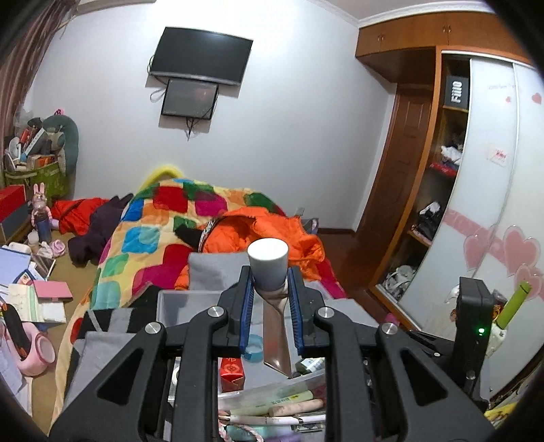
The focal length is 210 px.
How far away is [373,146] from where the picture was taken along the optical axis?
2144 millimetres

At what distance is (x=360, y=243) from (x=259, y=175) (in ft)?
4.931

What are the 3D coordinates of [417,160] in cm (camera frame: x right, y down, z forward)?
(146.4, -60.0, 168.6)

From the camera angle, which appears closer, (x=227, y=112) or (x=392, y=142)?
(x=227, y=112)

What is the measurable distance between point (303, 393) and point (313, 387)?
0.066ft

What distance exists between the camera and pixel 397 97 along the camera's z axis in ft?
6.028

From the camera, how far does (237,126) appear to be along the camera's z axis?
1573mm

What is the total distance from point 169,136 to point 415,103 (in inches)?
96.34

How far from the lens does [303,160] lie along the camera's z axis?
1.931m

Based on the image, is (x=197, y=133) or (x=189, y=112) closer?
(x=189, y=112)

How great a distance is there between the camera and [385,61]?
55.92 inches

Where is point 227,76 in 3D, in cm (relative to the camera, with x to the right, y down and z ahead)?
(-34.4, -109.1, 130.1)

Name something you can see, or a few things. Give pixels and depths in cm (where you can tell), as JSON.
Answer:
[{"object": "white cap", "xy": [268, 264], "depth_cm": 10.4}, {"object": "wardrobe", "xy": [483, 190]}]

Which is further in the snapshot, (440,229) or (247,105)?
(247,105)

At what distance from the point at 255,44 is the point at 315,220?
169.9 centimetres

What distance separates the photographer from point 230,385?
17.0cm

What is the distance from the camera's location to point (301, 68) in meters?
1.503

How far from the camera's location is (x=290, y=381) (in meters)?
0.167
